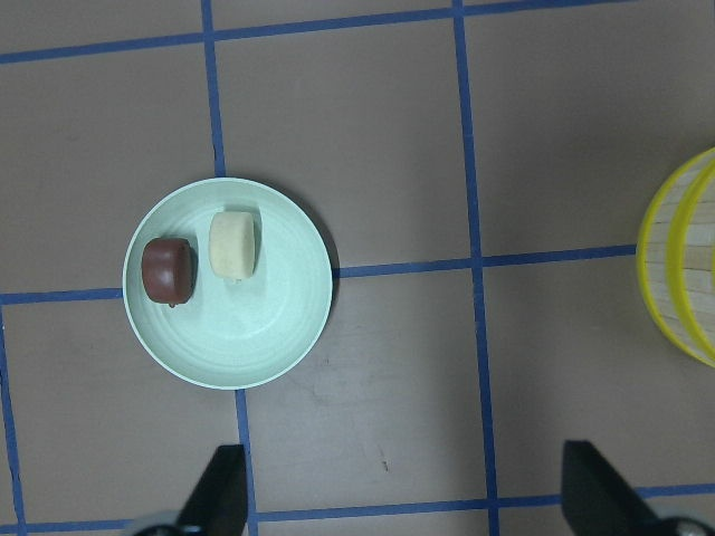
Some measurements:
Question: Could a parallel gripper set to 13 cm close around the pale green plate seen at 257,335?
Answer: No.

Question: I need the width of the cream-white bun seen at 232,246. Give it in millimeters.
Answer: 42 mm.

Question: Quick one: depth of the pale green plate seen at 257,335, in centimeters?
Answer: 51.2 cm.

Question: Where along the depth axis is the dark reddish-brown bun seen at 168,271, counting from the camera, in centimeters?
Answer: 47.4 cm.

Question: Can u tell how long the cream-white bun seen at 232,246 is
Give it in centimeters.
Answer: 6.4 cm.

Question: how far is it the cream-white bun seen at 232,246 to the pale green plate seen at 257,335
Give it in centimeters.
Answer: 9.8 cm.

